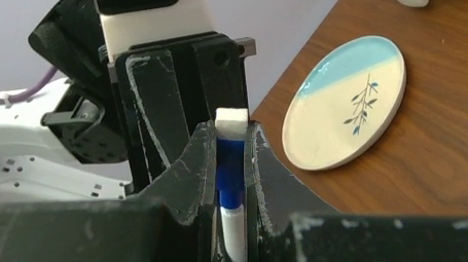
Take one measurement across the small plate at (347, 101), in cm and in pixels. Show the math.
Actual size ~ 20.3 cm
Opposite edges: (293, 163), (395, 47)
Size in the image = sqrt((395 - 293)**2 + (163 - 47)**2) = 154 px
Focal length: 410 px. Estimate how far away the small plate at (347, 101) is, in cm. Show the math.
Depth = focal length * actual size / size in the image = 410 * 20.3 / 154 = 54.0 cm
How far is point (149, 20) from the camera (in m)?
0.208
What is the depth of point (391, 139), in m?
0.449
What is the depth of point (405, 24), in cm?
54.1
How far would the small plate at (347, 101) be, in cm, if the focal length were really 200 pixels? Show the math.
Depth = focal length * actual size / size in the image = 200 * 20.3 / 154 = 26.4 cm
